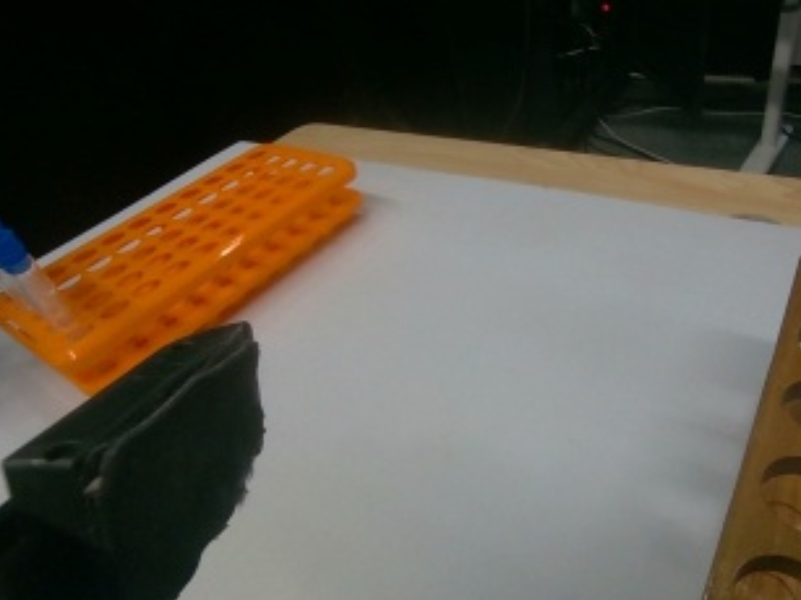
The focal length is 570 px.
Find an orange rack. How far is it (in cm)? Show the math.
Position in the image: (168, 272)
Edges: (33, 351), (354, 166)
Size in pixels = √((354 − 33)² + (351 − 166)²) = 370 px
Physical size ≈ 23.9 cm
Depth = focal length × physical size / size in pixels = 570 × 23.9 / 370 = 36.8 cm
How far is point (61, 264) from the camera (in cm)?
39.5
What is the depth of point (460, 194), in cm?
46.9
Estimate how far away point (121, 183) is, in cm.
110.6
